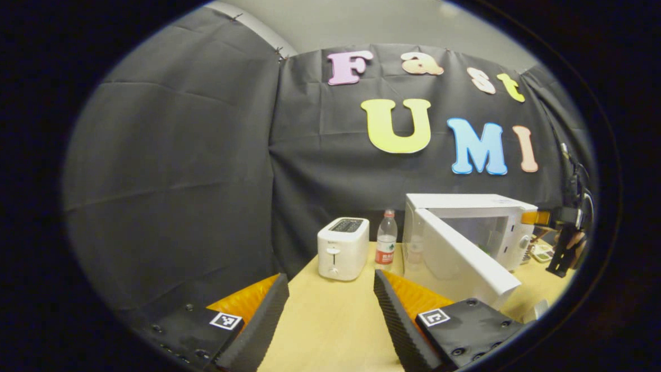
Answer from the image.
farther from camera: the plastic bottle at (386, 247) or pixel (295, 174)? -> pixel (295, 174)
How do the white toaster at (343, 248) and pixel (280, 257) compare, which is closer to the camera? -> white toaster at (343, 248)
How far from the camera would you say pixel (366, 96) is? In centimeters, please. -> 82
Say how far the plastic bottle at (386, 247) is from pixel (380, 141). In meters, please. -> 0.53
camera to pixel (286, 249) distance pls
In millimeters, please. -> 950
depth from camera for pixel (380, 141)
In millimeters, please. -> 786
